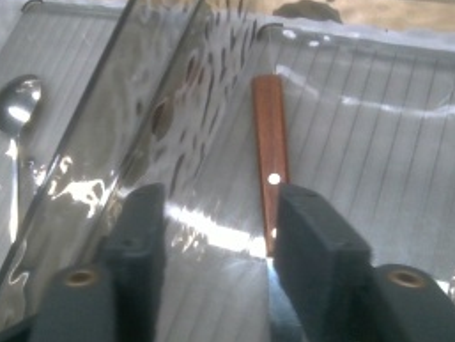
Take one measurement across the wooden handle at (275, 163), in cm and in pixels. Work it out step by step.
Actual span ≈ 1.4 cm
Edges: (260, 165), (288, 163)
Span in the image = sqrt((288 - 260)^2 + (165 - 163)^2) = 28 px
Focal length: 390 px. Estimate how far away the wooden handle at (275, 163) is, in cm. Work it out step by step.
Depth = focal length * actual span / span in the image = 390 * 1.4 / 28 = 19.5 cm
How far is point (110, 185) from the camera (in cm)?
13.7
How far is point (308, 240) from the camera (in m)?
0.080
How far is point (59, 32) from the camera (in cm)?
27.8
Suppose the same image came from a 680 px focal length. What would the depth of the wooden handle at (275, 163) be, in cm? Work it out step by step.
Depth = focal length * actual span / span in the image = 680 * 1.4 / 28 = 34.0 cm
